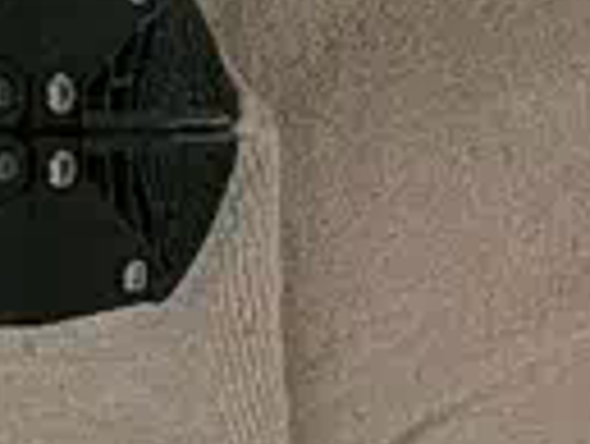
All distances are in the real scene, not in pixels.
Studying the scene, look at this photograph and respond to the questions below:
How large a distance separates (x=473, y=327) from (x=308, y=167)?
0.274ft

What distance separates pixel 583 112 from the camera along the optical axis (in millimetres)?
294

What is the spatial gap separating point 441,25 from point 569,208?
80 mm

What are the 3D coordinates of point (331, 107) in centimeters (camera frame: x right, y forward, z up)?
(1.0, 27.3, 3.1)

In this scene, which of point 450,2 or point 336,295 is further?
point 336,295

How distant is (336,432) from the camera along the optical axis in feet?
1.073

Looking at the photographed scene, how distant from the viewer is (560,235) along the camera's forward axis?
0.313 metres

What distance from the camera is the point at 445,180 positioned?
0.293 meters

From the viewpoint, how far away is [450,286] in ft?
1.021

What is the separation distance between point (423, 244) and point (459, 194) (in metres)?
0.019

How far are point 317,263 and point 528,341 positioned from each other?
0.275 feet

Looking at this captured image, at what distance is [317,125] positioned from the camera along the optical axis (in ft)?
0.902

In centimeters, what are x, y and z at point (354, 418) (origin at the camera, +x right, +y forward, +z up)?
(2.0, 32.6, -6.2)

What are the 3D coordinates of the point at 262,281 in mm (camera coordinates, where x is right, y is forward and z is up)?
(-7, 288, -16)

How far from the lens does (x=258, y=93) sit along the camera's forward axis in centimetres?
26.7

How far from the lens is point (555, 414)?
1.156 feet

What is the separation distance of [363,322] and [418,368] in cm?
2.8

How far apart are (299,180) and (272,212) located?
1.1 centimetres

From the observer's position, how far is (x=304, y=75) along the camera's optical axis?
267mm
